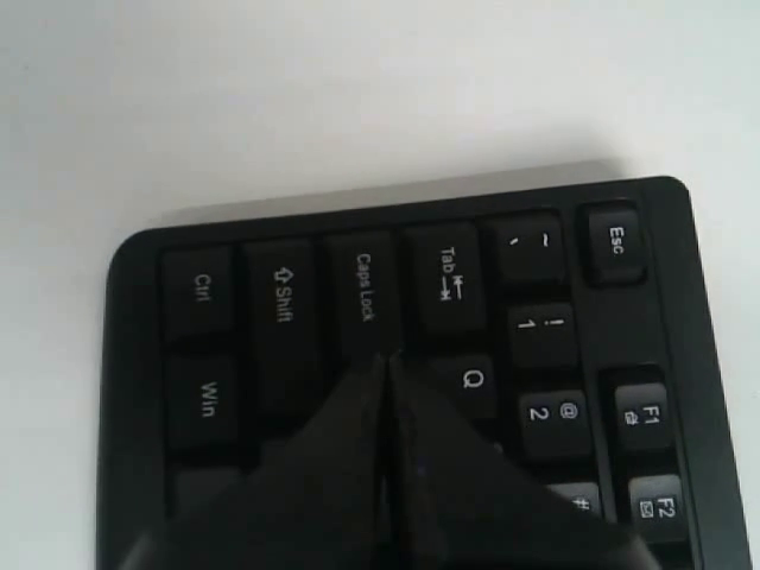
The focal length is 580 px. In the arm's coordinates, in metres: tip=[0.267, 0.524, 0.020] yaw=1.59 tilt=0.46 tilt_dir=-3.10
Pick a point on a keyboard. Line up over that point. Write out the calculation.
Keyboard: at (552, 303)
Going straight down, the gripper lands at: (384, 405)
Error right in the image ≈ 0.037 m
Error up in the image ≈ 0.026 m
Image right, in the arm's axes = (cos(yaw), sin(yaw)) = (cos(1.59), sin(1.59)) = (-0.019, 1.000)
Image up, in the arm's axes = (-sin(yaw), cos(yaw)) = (-1.000, -0.019)
Move = error right * image right + error up * image up = 0.037 * (-0.019, 1.000) + 0.026 * (-1.000, -0.019) = (-0.027, 0.037) m
Target = tip + move = (0.267, 0.524) + (-0.027, 0.037) = (0.240, 0.561) m
Distance to move = sqrt((-0.027)^2 + 0.037^2) = 0.046 m
Lined up before the move (within 0.02 m)? 0.046 >= 0.02, so no
